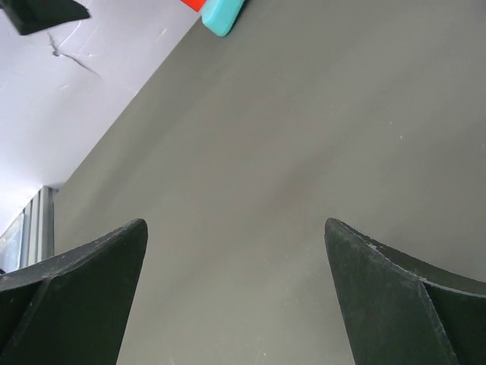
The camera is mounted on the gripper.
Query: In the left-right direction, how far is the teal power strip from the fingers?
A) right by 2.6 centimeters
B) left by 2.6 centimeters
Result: B) left by 2.6 centimeters
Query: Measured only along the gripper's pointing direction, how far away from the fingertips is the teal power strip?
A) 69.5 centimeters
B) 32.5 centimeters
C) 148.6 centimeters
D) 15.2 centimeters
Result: B) 32.5 centimeters
